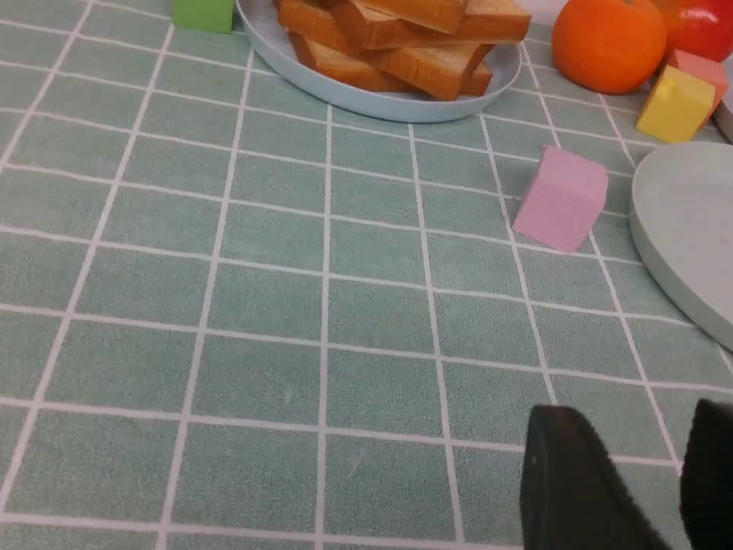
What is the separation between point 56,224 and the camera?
28.9 cm

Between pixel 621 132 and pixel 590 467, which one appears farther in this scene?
pixel 621 132

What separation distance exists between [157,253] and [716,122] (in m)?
0.41

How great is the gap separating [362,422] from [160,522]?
0.08 meters

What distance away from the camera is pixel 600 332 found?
0.32 meters

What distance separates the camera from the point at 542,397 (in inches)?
11.14

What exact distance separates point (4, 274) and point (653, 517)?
0.26 metres

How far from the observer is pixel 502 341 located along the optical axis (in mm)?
300

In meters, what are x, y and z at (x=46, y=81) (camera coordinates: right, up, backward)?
(-0.164, 0.099, -0.358)

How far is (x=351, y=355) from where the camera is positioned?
0.904 ft

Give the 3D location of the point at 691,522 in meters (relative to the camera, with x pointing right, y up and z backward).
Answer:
(0.053, -0.040, -0.112)

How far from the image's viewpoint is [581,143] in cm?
43.7

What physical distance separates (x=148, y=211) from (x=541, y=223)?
189 mm

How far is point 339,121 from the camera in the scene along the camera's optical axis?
1.291 ft

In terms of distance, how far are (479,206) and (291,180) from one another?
10.0 cm

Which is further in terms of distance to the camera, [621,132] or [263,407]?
[621,132]

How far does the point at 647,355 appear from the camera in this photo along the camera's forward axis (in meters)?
0.32

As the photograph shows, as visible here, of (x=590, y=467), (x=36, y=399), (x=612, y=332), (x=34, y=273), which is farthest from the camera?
(x=612, y=332)

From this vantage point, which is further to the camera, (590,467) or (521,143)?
(521,143)

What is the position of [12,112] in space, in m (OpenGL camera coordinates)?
(-0.170, 0.078, -0.335)

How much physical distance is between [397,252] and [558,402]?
0.328ft

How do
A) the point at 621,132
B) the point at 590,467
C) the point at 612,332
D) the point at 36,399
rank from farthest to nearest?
the point at 621,132 > the point at 612,332 > the point at 36,399 > the point at 590,467

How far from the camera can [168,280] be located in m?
0.28
